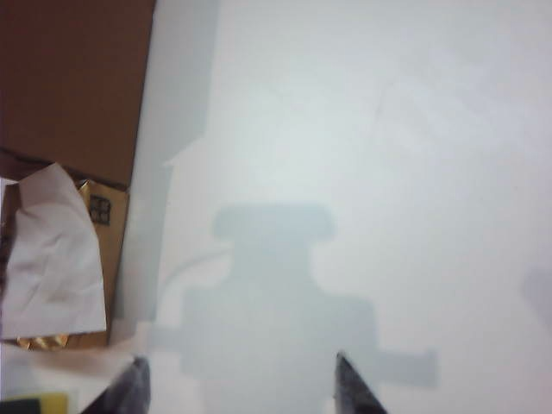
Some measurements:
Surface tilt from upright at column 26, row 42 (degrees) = 2
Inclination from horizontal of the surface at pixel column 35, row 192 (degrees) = 25
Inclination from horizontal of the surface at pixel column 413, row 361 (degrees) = 0
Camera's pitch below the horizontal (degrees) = 61
